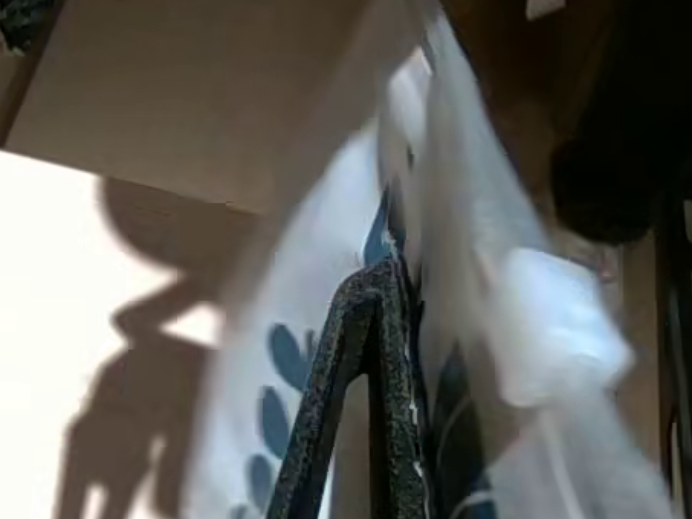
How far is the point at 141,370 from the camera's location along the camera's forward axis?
0.302 metres

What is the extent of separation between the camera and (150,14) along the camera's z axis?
1568 millimetres

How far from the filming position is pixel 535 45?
5.819 ft

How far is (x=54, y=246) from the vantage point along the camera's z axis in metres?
0.324

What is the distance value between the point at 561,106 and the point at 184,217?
139.6cm

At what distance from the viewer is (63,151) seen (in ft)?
4.425

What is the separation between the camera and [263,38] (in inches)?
62.91

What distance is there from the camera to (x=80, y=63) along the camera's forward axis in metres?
1.463

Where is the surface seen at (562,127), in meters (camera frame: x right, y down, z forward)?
(0.350, -0.210, 1.620)

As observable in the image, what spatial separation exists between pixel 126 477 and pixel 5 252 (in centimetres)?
8.8

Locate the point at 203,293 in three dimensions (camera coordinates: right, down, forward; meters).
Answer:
(-0.046, 0.011, 0.324)

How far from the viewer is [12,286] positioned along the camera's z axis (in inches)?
12.23

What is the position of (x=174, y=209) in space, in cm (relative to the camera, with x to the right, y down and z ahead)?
(-5.8, -1.7, 34.4)

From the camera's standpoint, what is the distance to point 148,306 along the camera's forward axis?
317 millimetres
